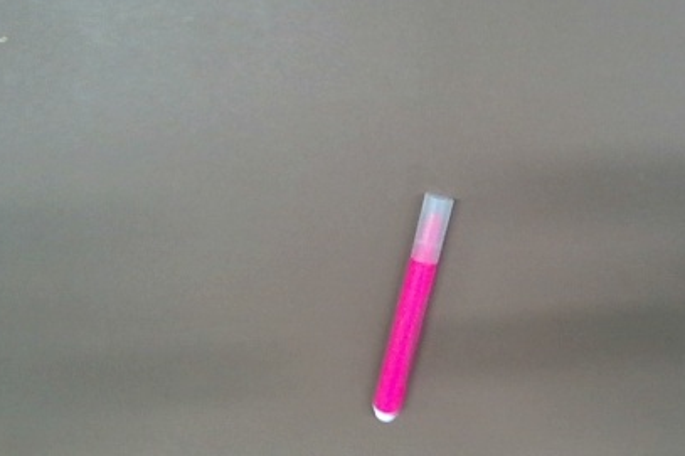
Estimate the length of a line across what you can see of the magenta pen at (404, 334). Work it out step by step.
Physical span ≈ 13.5 cm
Edge pixels: (383, 421), (439, 196)
Apparent span = √((439 - 383)² + (421 - 196)²) = 232 px
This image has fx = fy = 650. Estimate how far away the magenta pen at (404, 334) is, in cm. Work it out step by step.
Distance from the camera = focal length × physical span / apparent span = 650 × 13.5 / 232 = 37.8 cm
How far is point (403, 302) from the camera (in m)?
0.357
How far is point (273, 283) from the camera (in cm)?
36.0
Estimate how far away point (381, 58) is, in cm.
32.7
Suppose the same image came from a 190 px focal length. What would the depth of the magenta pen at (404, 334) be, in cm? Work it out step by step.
Distance from the camera = focal length × physical span / apparent span = 190 × 13.5 / 232 = 11.1 cm
